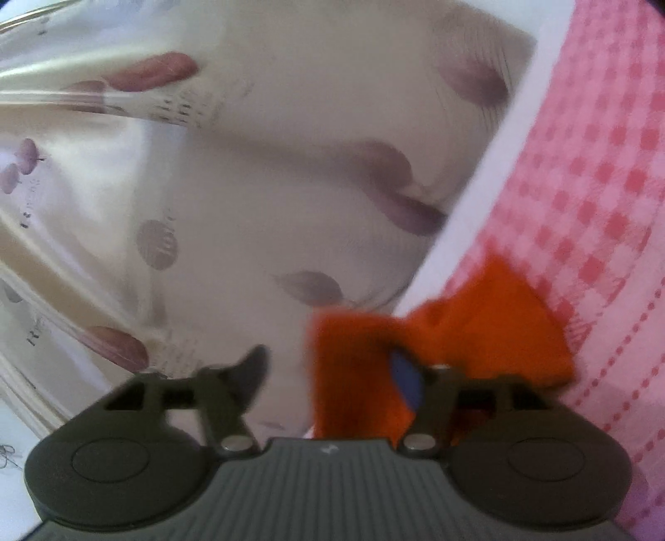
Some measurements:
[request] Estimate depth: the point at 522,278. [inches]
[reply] About 6.0 in.
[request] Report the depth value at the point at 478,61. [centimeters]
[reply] About 25.2 cm.
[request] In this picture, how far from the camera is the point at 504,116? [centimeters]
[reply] About 26.0 cm.
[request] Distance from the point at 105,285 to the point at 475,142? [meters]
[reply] About 0.582 m.
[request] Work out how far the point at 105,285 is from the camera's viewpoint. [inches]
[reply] About 17.2 in.
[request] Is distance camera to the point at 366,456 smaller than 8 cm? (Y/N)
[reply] Y.
